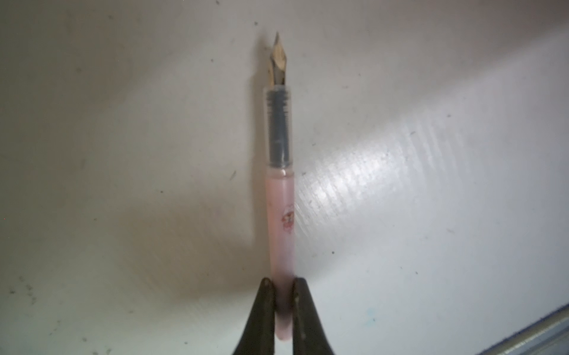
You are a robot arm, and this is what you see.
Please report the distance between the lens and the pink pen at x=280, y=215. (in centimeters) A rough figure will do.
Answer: 8 centimeters
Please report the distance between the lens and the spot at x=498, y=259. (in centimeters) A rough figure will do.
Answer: 12 centimeters
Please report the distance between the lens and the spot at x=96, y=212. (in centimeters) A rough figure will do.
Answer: 8 centimeters
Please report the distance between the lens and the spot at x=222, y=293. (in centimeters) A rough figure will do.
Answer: 10 centimeters
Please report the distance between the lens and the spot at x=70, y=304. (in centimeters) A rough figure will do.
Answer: 9 centimeters
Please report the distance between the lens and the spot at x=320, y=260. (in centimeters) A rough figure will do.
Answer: 10 centimeters
